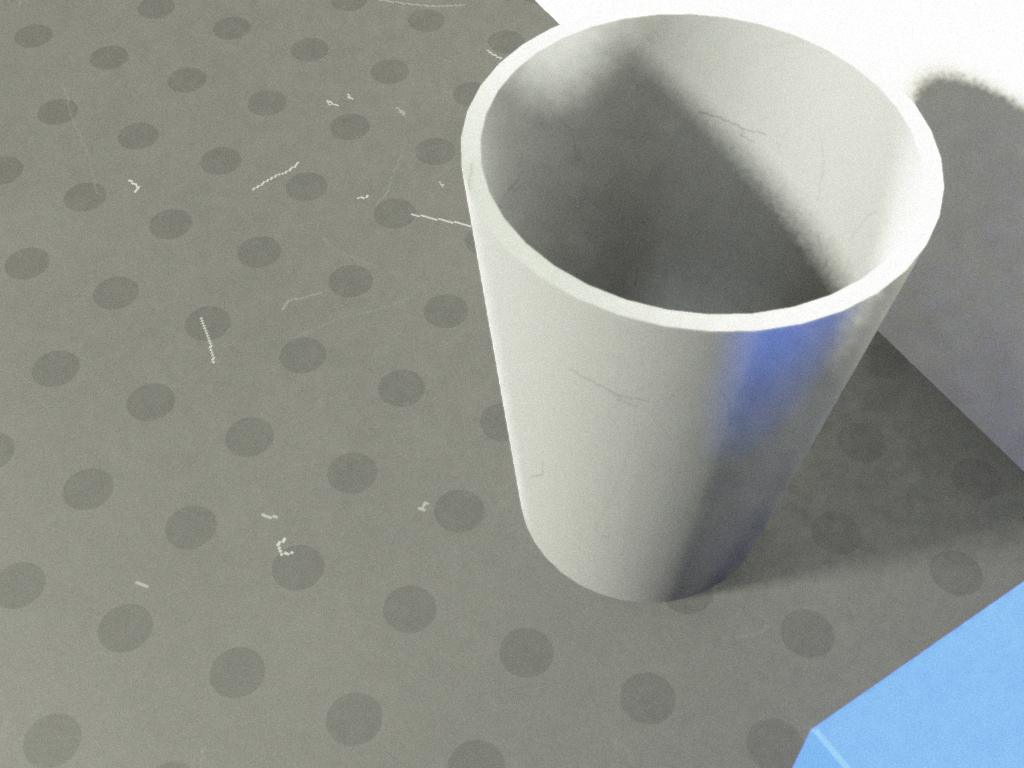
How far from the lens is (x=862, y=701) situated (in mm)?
209

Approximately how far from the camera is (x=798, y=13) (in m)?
0.283

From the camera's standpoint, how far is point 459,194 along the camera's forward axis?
0.333 metres

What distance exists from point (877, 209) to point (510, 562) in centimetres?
10.3

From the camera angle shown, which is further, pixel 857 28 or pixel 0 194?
pixel 0 194

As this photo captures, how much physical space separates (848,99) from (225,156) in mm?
181

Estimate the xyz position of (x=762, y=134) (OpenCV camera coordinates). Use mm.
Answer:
(45, -45, 233)

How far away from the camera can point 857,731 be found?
0.206 m

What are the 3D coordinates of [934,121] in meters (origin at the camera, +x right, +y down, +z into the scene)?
(0.085, -0.053, 0.261)

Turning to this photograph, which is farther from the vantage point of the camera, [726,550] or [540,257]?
[726,550]

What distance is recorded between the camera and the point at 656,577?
25.0 centimetres

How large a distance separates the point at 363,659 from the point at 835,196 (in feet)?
0.409

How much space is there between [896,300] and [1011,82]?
6.7cm

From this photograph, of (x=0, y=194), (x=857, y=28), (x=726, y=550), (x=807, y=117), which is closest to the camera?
(x=807, y=117)

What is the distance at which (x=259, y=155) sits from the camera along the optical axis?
34.1cm

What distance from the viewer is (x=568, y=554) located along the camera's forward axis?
0.837ft

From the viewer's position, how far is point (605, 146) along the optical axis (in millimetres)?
237

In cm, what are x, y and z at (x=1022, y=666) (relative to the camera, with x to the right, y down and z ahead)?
(8.4, 4.7, 21.3)

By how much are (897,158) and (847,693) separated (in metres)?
0.105

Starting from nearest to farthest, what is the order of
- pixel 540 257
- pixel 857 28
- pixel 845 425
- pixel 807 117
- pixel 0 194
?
pixel 540 257, pixel 807 117, pixel 857 28, pixel 845 425, pixel 0 194

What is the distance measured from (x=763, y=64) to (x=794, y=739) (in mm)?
124

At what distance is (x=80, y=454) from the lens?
282 millimetres

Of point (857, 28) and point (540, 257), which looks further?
point (857, 28)
